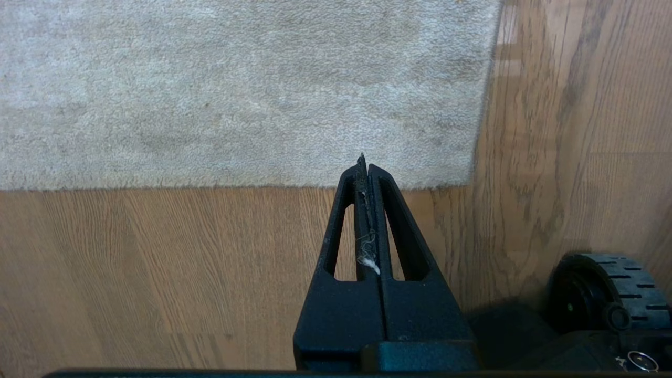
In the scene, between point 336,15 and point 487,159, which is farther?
point 487,159

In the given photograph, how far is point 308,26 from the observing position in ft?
1.271

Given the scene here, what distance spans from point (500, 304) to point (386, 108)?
0.382 m

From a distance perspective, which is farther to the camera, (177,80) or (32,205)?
(32,205)

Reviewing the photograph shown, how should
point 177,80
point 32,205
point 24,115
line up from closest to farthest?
point 177,80 → point 24,115 → point 32,205

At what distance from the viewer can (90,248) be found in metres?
0.543

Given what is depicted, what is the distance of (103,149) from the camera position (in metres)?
0.463

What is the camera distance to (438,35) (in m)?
0.383

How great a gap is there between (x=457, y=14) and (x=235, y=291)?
50.8 cm

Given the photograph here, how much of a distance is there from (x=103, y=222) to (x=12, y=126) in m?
0.171

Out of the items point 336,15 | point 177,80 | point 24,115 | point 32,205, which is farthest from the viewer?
point 32,205

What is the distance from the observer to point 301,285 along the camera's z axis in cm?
55.4

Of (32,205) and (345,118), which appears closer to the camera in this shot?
(345,118)

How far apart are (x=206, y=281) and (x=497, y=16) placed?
21.89 inches

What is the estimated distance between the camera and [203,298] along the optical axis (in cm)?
57.5

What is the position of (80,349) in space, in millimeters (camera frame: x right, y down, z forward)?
(-486, 290, 638)

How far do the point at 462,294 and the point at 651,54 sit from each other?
15.70 inches

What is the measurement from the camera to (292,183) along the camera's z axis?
18.36 inches

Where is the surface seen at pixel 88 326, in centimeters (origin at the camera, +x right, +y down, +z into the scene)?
(-45.1, 23.6, 61.3)

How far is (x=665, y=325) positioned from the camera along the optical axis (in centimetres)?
38.5

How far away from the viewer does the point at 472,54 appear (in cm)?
39.0

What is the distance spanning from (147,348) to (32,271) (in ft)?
0.765

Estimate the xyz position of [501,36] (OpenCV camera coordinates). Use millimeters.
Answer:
(194, -188, 393)
